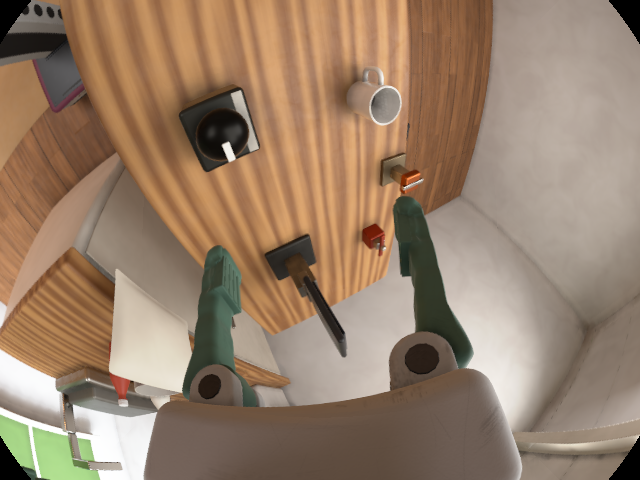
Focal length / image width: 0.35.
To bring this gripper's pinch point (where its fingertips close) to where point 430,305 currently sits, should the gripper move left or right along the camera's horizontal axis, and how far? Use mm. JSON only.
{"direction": "right", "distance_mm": 41}

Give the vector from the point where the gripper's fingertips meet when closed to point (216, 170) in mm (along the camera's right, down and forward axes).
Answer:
(-197, -136, 261)

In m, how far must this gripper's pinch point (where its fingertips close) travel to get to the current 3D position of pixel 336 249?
0.63

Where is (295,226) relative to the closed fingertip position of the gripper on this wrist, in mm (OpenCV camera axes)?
(-60, -36, 466)

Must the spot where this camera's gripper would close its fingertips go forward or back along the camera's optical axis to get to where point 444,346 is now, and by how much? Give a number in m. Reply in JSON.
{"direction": "back", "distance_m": 0.086}

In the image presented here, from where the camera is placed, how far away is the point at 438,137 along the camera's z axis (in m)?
1.90

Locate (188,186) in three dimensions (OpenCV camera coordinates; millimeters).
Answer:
(-260, -106, 387)

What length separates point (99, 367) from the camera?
466 mm

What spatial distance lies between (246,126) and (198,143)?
6.9cm

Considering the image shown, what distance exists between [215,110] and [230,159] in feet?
0.24

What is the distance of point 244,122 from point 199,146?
69 mm

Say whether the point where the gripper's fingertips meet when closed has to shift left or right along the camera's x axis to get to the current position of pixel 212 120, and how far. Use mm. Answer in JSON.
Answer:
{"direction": "left", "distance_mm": 131}

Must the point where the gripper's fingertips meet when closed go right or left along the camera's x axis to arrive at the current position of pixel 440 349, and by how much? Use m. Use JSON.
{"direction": "right", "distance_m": 0.038}

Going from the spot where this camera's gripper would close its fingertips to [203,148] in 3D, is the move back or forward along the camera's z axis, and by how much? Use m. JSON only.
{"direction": "forward", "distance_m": 0.120}

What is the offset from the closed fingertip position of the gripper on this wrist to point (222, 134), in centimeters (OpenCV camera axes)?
(-11.8, -13.5, 11.2)

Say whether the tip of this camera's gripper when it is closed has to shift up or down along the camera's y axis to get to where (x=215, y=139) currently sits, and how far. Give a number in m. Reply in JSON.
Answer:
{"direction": "up", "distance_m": 0.129}

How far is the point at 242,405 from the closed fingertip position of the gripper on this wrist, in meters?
0.10

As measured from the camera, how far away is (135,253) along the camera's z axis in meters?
0.59

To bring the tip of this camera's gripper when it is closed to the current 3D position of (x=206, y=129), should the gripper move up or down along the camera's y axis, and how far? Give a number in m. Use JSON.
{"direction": "up", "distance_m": 0.141}

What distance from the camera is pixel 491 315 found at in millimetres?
1803
